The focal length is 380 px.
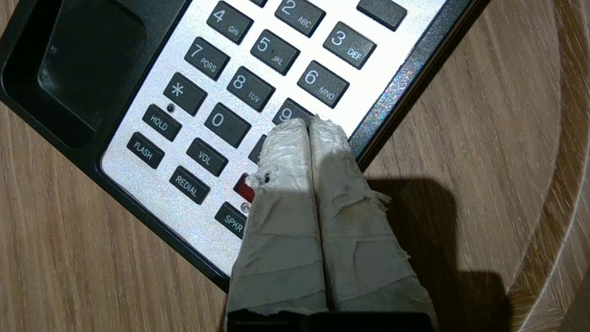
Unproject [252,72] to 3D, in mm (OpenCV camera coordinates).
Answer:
(-14, -31, 126)

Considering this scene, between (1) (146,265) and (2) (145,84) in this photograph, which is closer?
(2) (145,84)

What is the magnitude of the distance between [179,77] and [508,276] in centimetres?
14.2

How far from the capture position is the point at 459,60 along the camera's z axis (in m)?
0.157

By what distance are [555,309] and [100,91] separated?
0.188 meters

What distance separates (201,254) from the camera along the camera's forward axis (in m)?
0.132

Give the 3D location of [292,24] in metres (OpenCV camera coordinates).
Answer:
(-0.001, -0.045, 0.123)

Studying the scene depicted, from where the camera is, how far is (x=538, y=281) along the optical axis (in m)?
0.147

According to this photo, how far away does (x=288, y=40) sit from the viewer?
0.124 meters

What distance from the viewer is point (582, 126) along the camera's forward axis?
15.1 cm

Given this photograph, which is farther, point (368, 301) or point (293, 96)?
point (293, 96)

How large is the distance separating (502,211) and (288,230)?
110 mm

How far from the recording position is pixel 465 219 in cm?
15.4

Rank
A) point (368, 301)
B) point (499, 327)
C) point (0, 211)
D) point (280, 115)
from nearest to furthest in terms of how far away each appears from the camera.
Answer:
1. point (368, 301)
2. point (280, 115)
3. point (499, 327)
4. point (0, 211)

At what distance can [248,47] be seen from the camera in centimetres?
12.7

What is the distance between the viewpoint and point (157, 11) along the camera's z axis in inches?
5.18

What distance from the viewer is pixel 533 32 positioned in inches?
6.13

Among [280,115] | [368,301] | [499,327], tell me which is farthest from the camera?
[499,327]

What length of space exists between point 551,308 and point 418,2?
117 mm

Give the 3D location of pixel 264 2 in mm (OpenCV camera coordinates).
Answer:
(-10, -54, 125)

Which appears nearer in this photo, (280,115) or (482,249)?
(280,115)

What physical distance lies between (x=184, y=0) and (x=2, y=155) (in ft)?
0.416

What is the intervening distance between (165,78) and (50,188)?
9.1 centimetres
